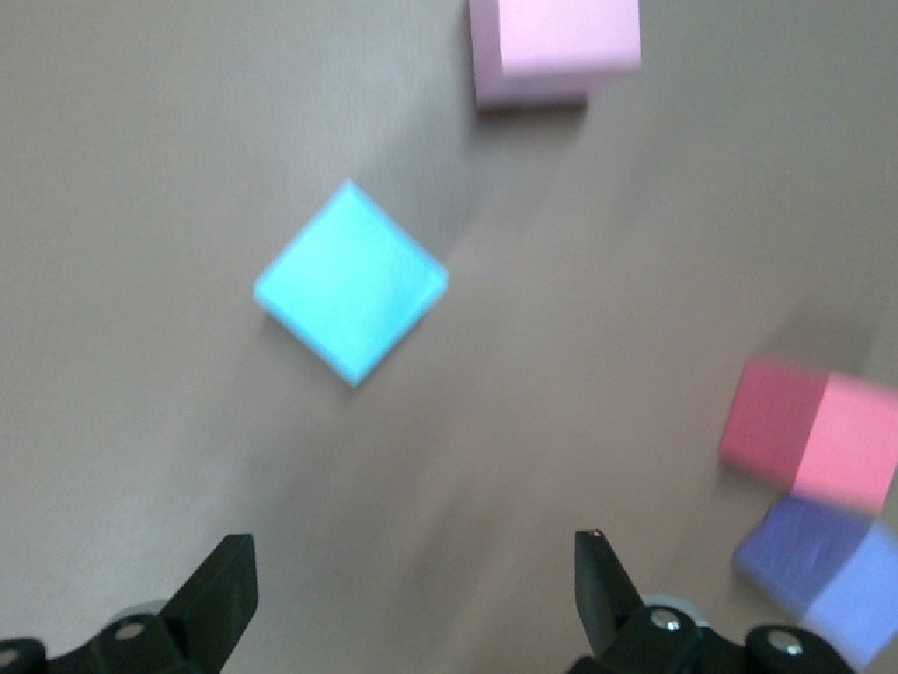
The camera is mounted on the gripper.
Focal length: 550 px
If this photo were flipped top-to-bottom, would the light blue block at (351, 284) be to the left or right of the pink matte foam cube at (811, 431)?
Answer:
Left
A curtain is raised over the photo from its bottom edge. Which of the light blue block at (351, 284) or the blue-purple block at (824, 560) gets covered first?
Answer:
The blue-purple block
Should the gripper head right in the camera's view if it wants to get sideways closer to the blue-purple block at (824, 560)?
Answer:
Yes
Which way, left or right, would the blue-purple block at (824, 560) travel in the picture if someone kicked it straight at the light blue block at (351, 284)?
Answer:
Left
